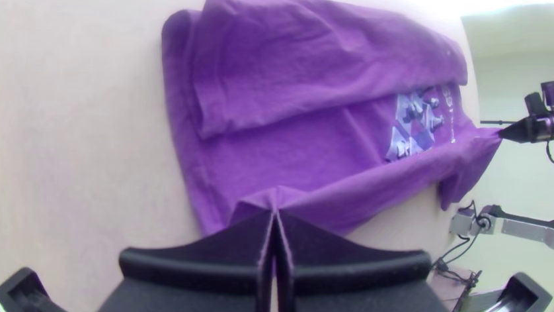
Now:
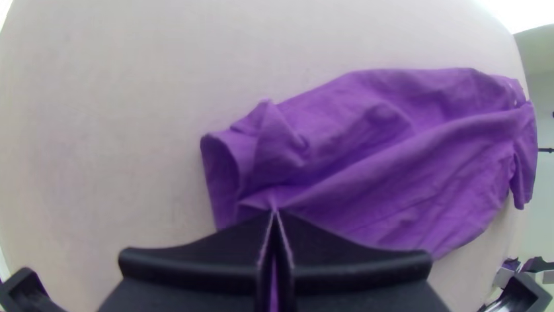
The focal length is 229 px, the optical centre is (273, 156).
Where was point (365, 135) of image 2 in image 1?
[291, 31]
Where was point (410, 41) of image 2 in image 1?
out of view
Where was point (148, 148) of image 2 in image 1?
[119, 40]
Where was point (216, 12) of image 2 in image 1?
out of view
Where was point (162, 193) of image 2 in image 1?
[125, 73]
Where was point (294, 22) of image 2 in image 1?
out of view
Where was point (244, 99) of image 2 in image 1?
[198, 8]
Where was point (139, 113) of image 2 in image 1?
[115, 17]
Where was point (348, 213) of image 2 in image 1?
[281, 94]
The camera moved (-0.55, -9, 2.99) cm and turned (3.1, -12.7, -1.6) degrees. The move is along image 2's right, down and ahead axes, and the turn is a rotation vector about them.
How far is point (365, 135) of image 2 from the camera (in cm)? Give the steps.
Match in image 1: (291, 31)
Lens distortion: too large to triangulate
Estimated depth ≈ 15.7 cm
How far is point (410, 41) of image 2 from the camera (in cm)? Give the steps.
Match in image 1: out of view, so can't triangulate
Estimated depth ≈ 19.8 cm
